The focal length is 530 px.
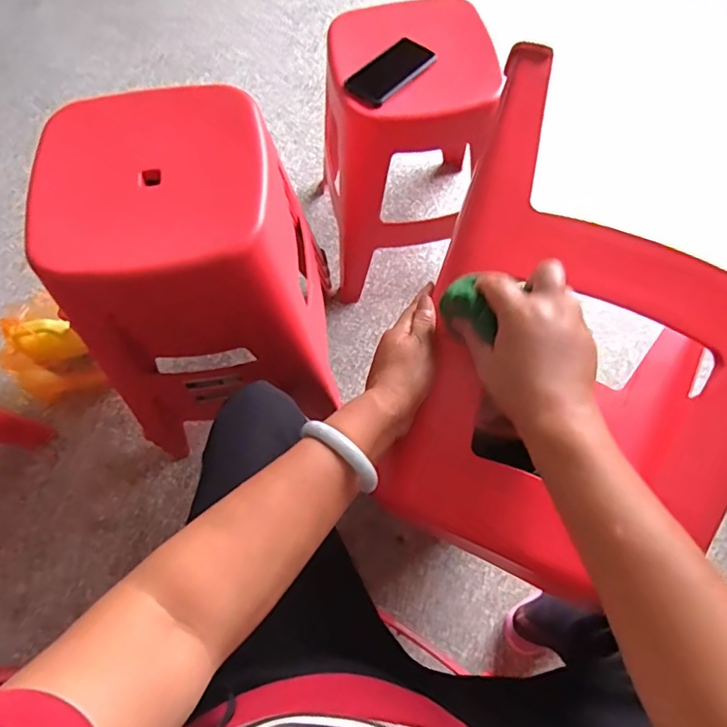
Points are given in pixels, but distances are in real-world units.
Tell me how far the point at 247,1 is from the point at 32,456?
1.411 meters

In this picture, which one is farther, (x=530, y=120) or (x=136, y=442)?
(x=136, y=442)

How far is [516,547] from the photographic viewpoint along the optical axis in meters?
0.448

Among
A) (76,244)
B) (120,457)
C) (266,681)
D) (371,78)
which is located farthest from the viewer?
(120,457)

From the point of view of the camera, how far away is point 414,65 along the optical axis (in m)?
0.880

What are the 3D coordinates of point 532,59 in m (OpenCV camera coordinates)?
(0.170, -0.306, 0.537)

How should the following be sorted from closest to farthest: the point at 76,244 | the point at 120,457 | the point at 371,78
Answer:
the point at 76,244
the point at 371,78
the point at 120,457

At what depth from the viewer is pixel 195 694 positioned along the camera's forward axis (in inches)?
12.28

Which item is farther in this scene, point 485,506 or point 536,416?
point 485,506

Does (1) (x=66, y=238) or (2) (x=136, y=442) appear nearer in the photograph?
(1) (x=66, y=238)

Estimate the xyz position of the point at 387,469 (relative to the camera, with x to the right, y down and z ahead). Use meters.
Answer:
(0.022, 0.098, 0.491)

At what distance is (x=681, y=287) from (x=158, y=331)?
613mm

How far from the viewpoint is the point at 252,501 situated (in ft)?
1.203

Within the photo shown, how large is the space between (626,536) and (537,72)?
0.449 m

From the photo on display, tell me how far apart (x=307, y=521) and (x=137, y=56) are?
64.91 inches

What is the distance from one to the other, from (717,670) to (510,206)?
0.384 metres

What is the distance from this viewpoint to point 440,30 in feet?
2.973

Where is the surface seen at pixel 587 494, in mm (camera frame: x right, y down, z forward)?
(143, 84, 341)

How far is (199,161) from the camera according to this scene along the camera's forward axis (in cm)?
64.2

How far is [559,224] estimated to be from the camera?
19.64 inches

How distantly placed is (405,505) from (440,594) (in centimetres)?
60.4

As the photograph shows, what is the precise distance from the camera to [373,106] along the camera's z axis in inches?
32.94

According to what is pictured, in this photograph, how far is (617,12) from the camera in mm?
1610
